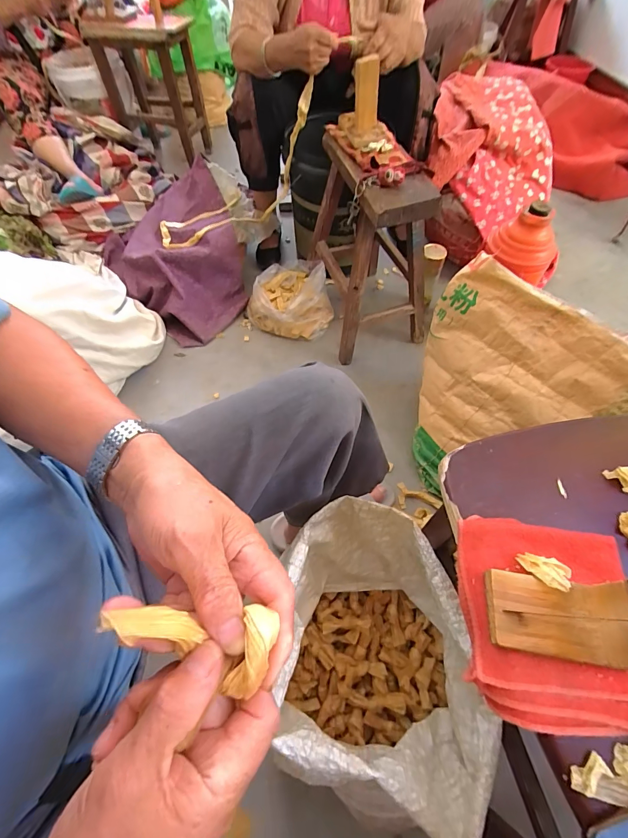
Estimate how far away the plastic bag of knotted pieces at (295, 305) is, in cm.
110.7
